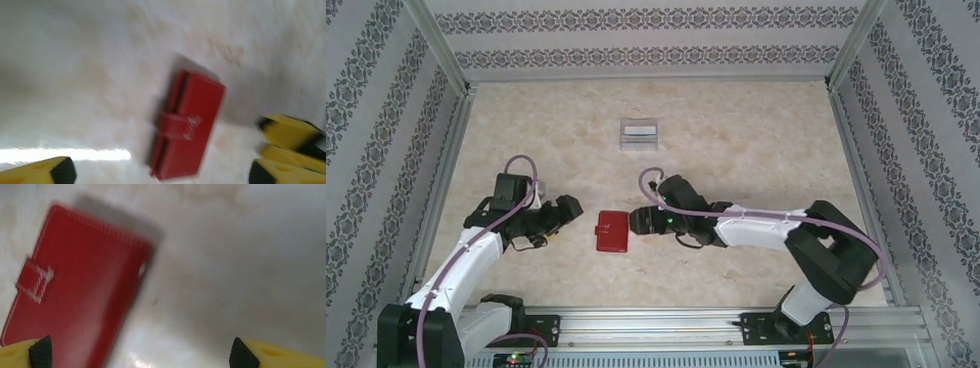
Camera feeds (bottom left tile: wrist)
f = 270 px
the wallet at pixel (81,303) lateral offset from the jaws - Left 33 mm.
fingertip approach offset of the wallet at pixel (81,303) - 56 mm.
